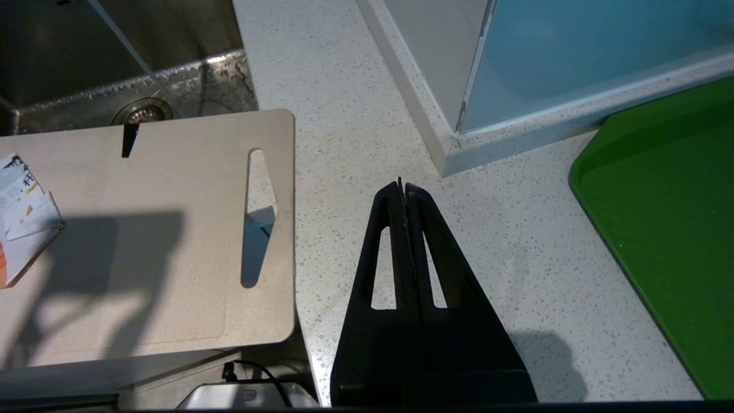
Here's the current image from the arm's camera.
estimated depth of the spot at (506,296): 32.3 centimetres
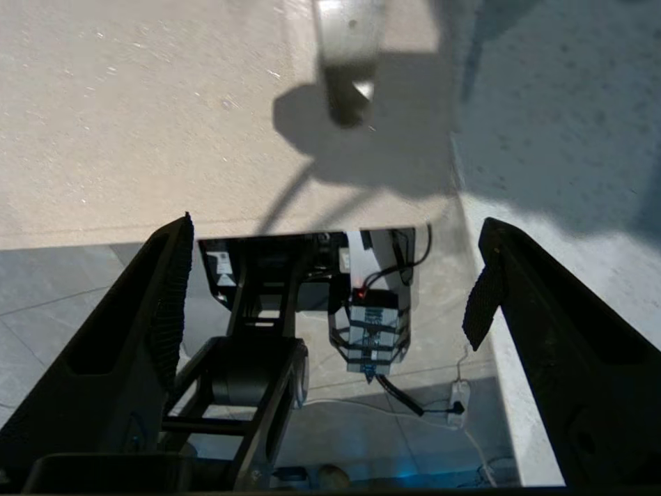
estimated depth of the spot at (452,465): 173.7 centimetres
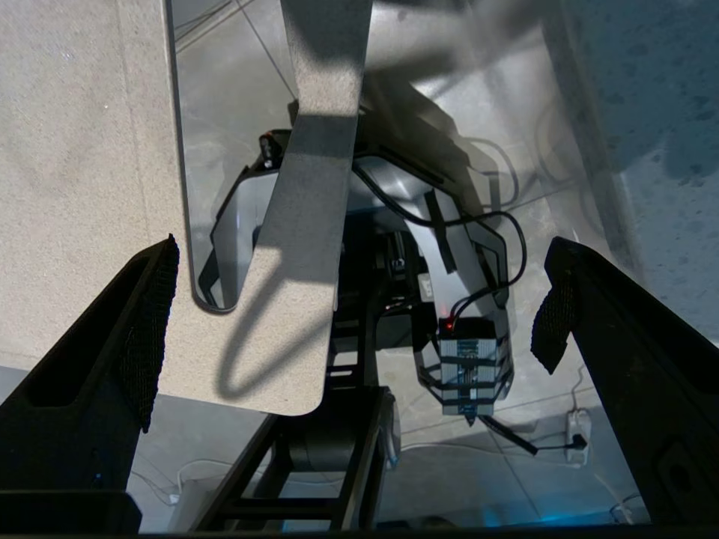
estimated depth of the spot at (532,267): 109.8 centimetres
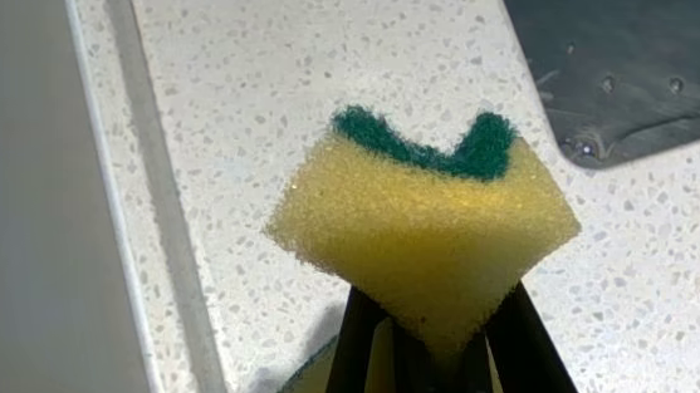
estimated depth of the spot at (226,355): 31.1 centimetres
